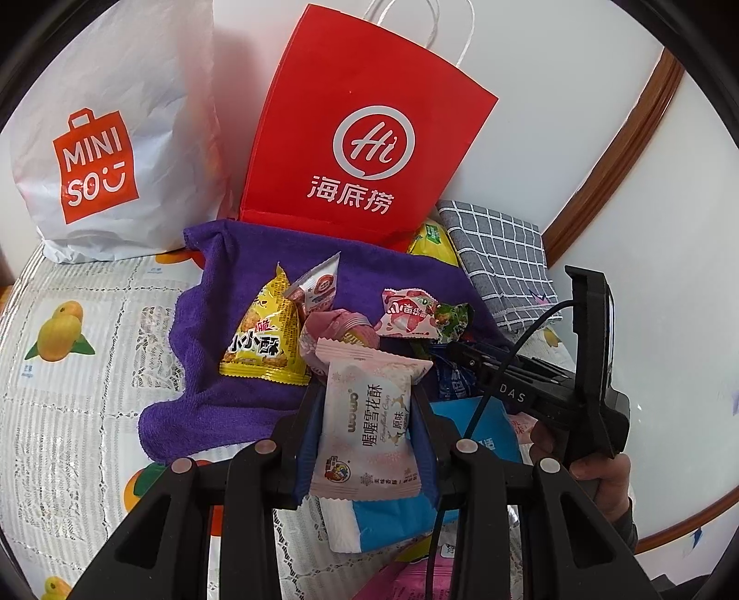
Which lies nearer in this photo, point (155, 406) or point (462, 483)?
point (462, 483)

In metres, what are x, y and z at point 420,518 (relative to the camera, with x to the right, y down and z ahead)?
(0.031, 0.111, 0.130)

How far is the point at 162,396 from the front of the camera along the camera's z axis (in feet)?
0.533

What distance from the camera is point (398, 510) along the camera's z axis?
0.424 ft

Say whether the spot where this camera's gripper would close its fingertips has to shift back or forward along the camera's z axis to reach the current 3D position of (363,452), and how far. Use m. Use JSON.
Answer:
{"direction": "back", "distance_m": 0.036}

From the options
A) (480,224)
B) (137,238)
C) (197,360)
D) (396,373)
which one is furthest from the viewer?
(480,224)

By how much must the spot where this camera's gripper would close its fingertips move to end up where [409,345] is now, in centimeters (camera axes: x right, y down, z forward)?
(4.7, -0.9, 16.1)

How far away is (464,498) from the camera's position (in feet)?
0.201

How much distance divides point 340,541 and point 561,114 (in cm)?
67.6

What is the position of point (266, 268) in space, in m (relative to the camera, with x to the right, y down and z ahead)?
(-0.102, -0.054, 0.283)

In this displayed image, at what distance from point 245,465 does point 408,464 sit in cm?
6.1

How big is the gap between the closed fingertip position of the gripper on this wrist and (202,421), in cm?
9.7

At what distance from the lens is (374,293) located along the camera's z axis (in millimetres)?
329

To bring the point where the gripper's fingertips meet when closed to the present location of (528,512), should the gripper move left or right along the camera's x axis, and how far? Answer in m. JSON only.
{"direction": "right", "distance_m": 0.045}

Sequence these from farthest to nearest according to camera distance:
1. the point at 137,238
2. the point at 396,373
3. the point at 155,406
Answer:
the point at 137,238, the point at 155,406, the point at 396,373

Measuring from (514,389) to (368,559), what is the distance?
0.514 ft

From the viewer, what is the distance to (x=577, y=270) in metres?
0.143

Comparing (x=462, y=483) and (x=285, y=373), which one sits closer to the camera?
(x=462, y=483)

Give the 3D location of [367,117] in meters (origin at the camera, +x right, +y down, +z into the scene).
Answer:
(0.003, -0.192, 0.218)

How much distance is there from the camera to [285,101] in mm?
186

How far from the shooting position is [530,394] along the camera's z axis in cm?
15.7

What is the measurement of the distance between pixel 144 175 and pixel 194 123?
0.060 m

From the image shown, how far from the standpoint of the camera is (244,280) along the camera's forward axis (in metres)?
0.262

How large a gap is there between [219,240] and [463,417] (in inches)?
10.38

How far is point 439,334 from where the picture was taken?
11.36 inches

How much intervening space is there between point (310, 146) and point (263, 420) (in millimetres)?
238
